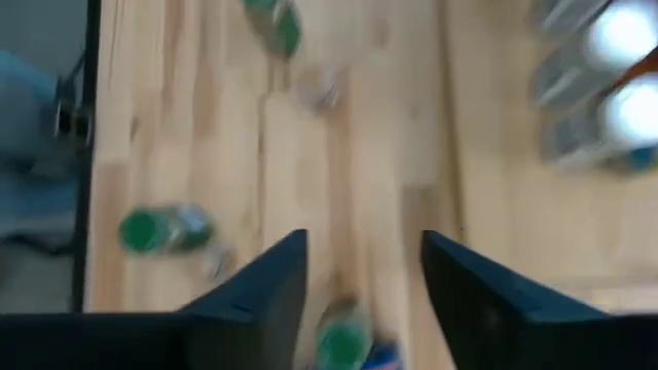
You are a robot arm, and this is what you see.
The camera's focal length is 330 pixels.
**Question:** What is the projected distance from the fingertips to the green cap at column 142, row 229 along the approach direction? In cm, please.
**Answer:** 18.3 centimeters forward.

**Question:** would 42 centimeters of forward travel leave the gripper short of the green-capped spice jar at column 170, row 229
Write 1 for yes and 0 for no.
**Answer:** 0

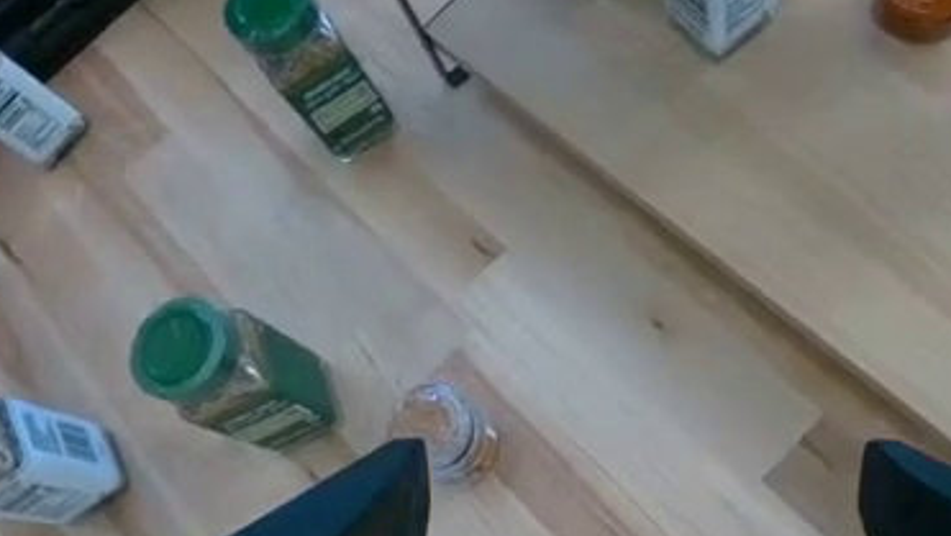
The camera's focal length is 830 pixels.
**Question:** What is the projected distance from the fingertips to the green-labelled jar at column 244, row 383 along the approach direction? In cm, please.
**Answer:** 23.0 centimeters forward.

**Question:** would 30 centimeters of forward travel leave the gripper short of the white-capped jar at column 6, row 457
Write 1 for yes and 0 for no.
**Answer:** 0

